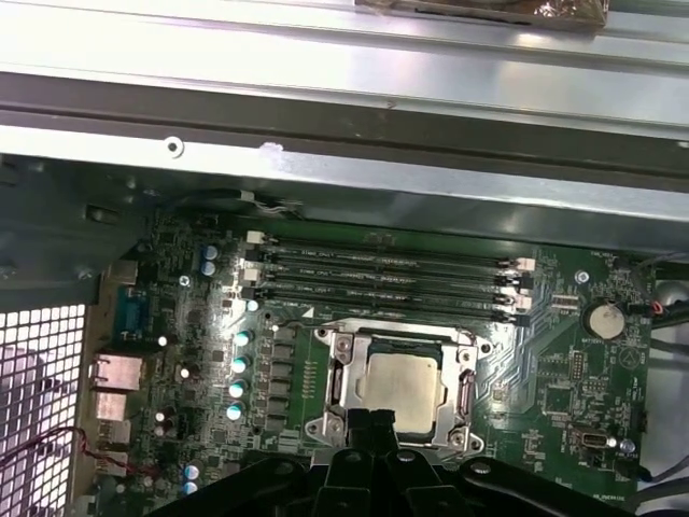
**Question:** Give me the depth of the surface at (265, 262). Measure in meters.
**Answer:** It's 0.235 meters away.

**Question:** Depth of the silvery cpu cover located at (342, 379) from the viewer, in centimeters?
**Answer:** The depth is 23.9 centimeters.

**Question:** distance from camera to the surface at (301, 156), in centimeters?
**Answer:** Estimated at 9.8 centimeters.

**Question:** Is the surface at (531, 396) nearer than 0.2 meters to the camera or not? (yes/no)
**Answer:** No

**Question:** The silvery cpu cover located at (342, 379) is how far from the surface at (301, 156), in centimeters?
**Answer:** 16.7 centimeters or so.

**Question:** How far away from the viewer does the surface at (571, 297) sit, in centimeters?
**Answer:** About 24.6 centimeters.

